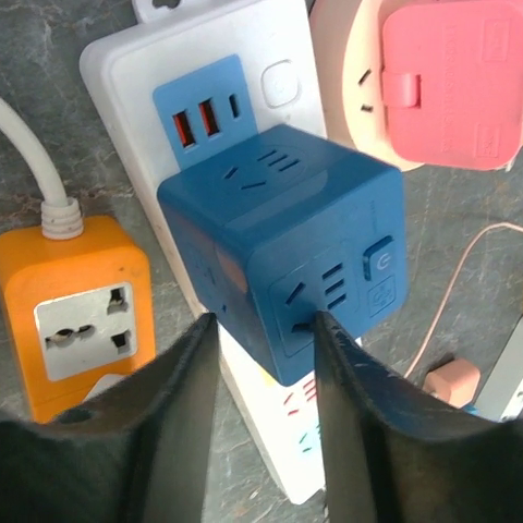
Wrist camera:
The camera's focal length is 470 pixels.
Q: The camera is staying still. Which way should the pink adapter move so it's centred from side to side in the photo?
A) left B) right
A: A
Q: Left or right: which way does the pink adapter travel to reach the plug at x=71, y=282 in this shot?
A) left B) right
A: A
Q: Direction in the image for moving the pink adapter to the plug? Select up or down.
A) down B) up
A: A
